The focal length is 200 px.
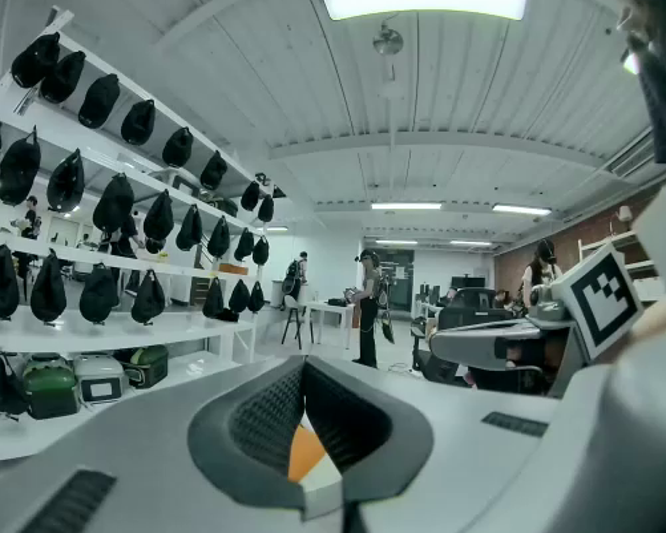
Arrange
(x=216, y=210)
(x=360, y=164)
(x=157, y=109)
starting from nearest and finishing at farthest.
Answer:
(x=157, y=109)
(x=216, y=210)
(x=360, y=164)

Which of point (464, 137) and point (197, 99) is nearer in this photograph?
point (197, 99)

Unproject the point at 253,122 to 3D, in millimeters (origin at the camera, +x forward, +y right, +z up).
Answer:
(2013, -937, 1791)

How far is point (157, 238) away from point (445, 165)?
3.519m

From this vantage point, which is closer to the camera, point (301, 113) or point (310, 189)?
point (301, 113)

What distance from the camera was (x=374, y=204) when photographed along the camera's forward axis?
3450 millimetres

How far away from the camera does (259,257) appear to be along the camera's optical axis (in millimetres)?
1691

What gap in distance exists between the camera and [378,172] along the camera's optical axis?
3.102 meters

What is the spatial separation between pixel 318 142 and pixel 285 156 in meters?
0.496

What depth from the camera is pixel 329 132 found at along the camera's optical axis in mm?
2256

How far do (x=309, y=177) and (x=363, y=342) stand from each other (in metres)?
2.823

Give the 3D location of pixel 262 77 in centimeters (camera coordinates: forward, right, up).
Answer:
(139.8, -61.1, 182.8)

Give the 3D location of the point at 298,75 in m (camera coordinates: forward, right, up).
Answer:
(1.414, -0.258, 1.799)

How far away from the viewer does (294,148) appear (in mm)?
2463

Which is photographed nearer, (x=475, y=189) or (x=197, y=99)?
(x=197, y=99)

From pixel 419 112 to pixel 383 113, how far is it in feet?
1.298

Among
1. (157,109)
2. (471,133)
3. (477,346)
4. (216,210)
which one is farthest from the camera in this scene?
(471,133)

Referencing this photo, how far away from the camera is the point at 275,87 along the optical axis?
1528 millimetres

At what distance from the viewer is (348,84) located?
153.6 cm

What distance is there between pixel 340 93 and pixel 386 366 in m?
3.289

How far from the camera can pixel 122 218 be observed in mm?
572

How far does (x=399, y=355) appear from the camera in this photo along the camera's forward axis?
3089mm

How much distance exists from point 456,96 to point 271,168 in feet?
8.272
